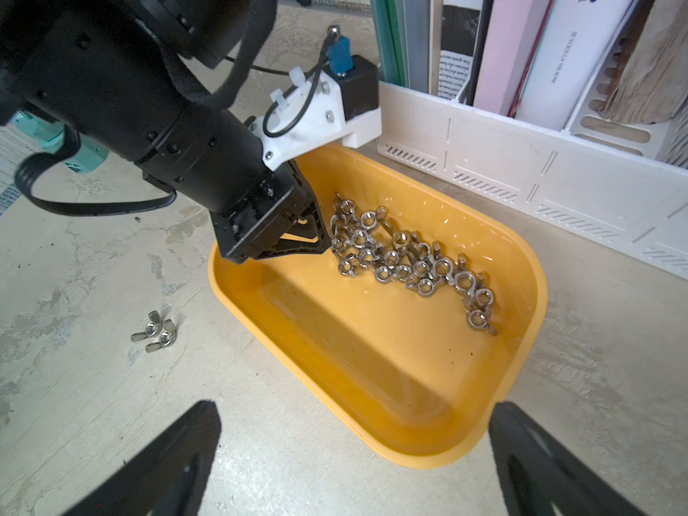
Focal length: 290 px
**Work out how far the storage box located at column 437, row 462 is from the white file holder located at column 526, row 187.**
approximately 8.3 inches

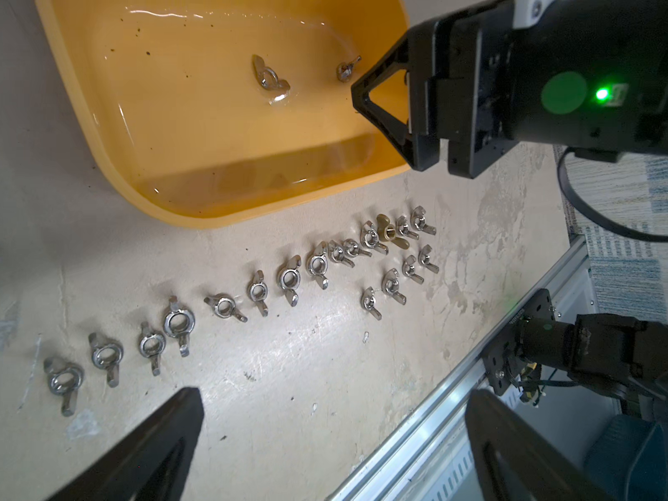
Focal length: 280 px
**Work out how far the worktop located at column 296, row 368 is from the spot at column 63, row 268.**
approximately 7.0 inches

